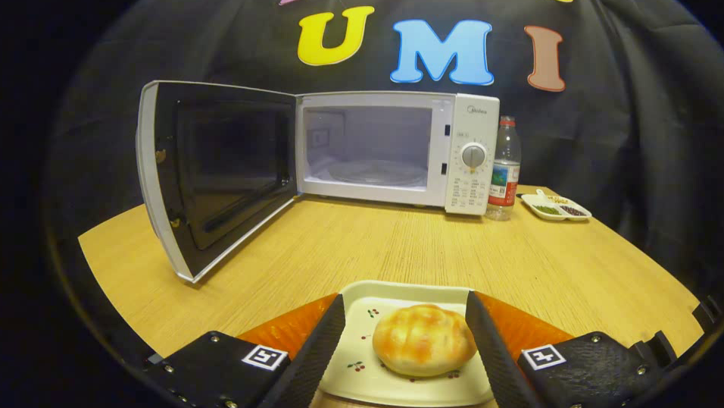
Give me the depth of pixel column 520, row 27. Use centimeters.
48.5cm
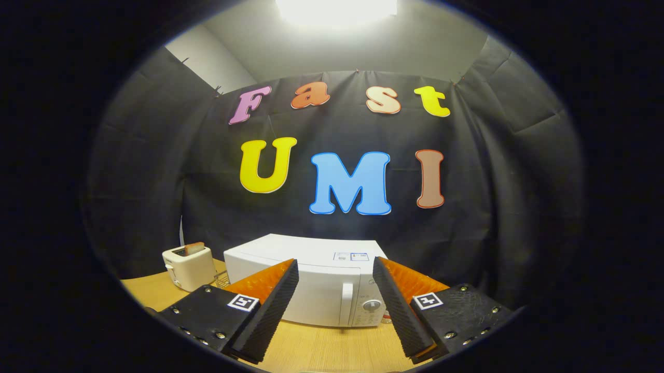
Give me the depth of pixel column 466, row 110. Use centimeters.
66.4cm
